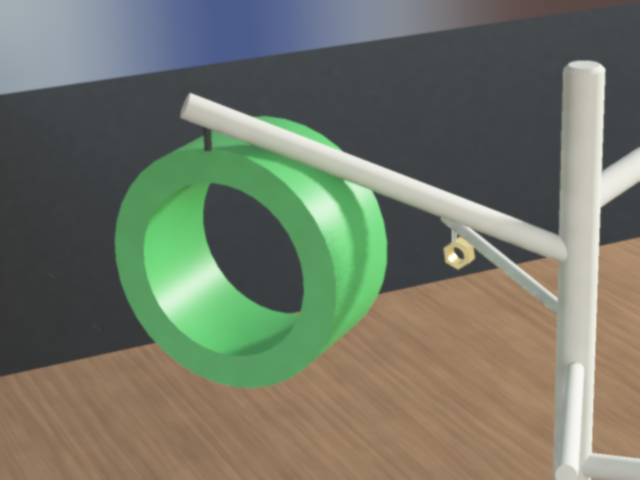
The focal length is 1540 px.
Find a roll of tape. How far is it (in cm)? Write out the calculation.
Pixel: (201, 296)
Edges: (118, 218), (365, 314)
Apparent size = sqrt((365 - 118)^2 + (314 - 218)^2) = 265 px
Real size ≈ 11.2 cm
Distance = focal length * real size / apparent size = 1540 * 11.2 / 265 = 65.1 cm
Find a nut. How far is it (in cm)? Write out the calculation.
Pixel: (451, 256)
Edges: (446, 262), (471, 245)
Apparent size = sqrt((471 - 446)^2 + (262 - 245)^2) = 30 px
Real size ≈ 1.5 cm
Distance = focal length * real size / apparent size = 1540 * 1.5 / 30 = 77.0 cm
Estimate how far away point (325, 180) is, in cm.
62.3
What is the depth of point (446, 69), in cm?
517.5
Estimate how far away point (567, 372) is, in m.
0.651
